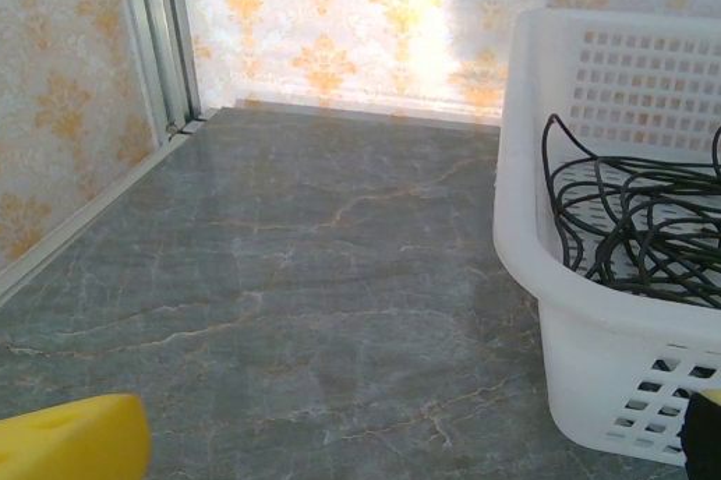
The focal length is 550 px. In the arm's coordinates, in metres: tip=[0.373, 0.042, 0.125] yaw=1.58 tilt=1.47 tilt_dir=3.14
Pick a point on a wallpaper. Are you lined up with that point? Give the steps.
Wallpaper: at (53, 105)
Where the gripper would land, going straight down: below the picture
Offset right in the picture ≈ -0.254 m
Offset up in the picture ≈ 0.315 m
Picture right, in the arm's axes = (cos(yaw), sin(yaw)) = (cos(1.58), sin(1.58)) = (-0.009, 1.000)
Picture up, in the arm's axes = (-sin(yaw), cos(yaw)) = (-1.000, -0.009)
Move = offset right × picture right + offset up × picture up = -0.254 × (-0.009, 1.000) + 0.315 × (-1.000, -0.009) = (-0.313, -0.257) m
Goal = tip + move = (0.373, 0.042) + (-0.313, -0.257) = (0.060, -0.215) m
Length of the move = √((-0.313)² + (-0.257)²) = 0.405 m
Lined up (within 0.02 m)? 0.405 ≥ 0.02, so no
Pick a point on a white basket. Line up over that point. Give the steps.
White basket: at (646, 85)
Where the gripper would land, going straight down: below the picture
Offset right in the picture ≈ 0.173 m
Offset up in the picture ≈ 0.324 m
Picture right, in the arm's axes = (cos(yaw), sin(yaw)) = (cos(1.58), sin(1.58)) = (-0.009, 1.000)
Picture up, in the arm's axes = (-sin(yaw), cos(yaw)) = (-1.000, -0.009)
Move = offset right × picture right + offset up × picture up = 0.173 × (-0.009, 1.000) + 0.324 × (-1.000, -0.009) = (-0.326, 0.170) m
Goal = tip + move = (0.373, 0.042) + (-0.326, 0.170) = (0.047, 0.212) m
Length of the move = √((-0.326)² + 0.170²) = 0.368 m
Already lined up (within 0.02 m)? 0.368 ≥ 0.02, so no
